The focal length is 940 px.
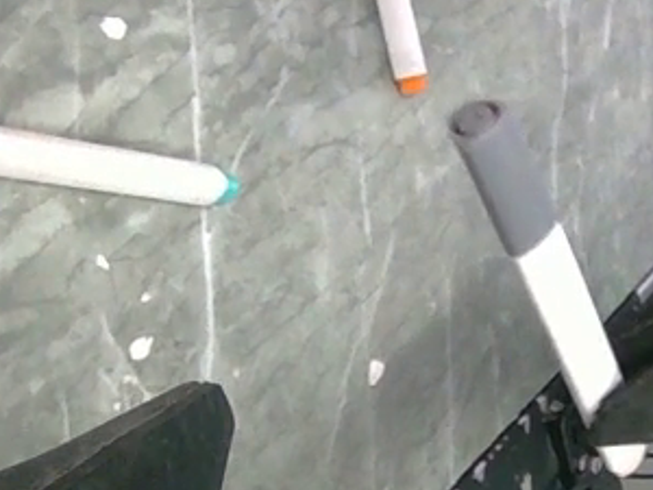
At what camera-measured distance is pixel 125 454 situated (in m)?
0.121

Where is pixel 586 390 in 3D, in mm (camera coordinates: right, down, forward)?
(60, 34, 209)

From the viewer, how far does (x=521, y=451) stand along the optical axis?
44.8 cm

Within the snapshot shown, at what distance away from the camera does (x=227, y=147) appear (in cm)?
32.5

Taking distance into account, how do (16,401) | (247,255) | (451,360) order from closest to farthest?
(16,401), (247,255), (451,360)

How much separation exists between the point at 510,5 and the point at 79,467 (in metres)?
0.374

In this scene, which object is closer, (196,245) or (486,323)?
(196,245)

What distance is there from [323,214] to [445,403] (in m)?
0.109

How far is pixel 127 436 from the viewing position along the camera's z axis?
4.84 inches

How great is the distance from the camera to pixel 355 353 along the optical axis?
368 millimetres

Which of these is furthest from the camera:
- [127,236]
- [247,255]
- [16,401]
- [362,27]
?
[362,27]

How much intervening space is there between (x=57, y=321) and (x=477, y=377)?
0.669 feet

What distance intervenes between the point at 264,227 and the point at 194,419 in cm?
19.4

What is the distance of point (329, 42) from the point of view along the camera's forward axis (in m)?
0.357

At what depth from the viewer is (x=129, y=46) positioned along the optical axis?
299 mm

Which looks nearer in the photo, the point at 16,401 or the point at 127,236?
the point at 16,401

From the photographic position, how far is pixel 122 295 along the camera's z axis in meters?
0.298

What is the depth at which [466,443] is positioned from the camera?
0.419 meters

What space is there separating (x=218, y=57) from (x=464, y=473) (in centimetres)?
21.4

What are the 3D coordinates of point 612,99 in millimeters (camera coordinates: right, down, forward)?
(161, -83, 514)

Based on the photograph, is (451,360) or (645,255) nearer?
(451,360)

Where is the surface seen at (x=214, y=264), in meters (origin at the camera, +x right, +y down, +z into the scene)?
(-0.035, 0.007, 0.321)
